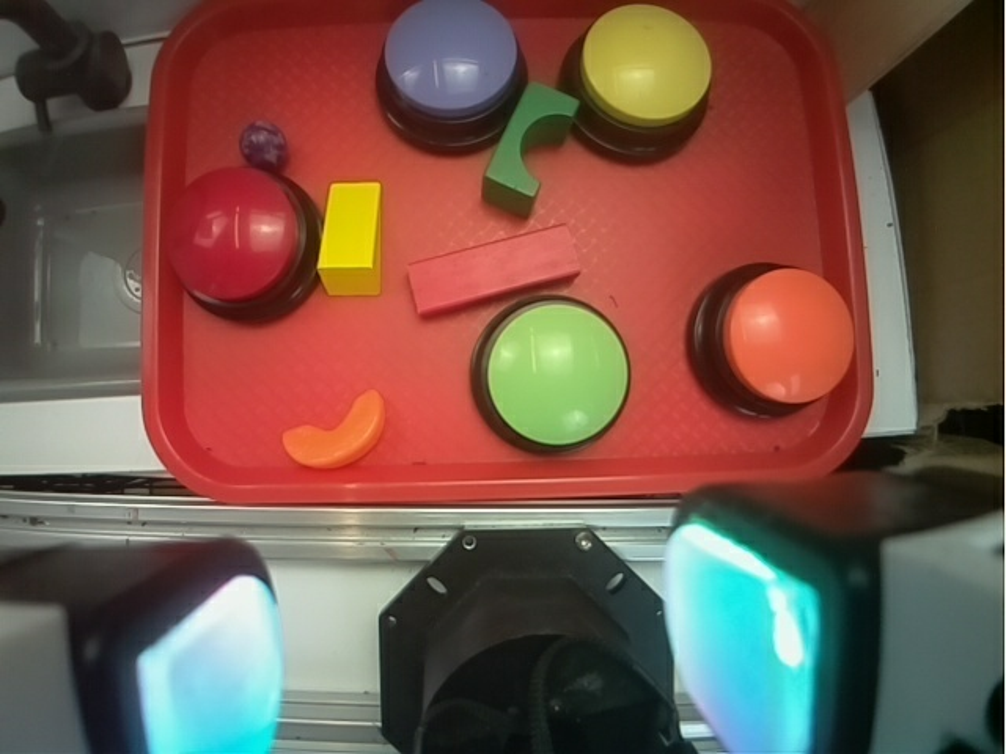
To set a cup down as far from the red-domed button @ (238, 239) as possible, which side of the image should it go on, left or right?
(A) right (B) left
A

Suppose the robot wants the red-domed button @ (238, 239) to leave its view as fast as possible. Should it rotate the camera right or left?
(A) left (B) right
B

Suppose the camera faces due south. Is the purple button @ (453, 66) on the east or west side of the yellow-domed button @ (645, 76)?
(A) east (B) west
A

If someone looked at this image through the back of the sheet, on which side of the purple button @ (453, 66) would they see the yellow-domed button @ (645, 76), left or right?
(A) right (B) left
B

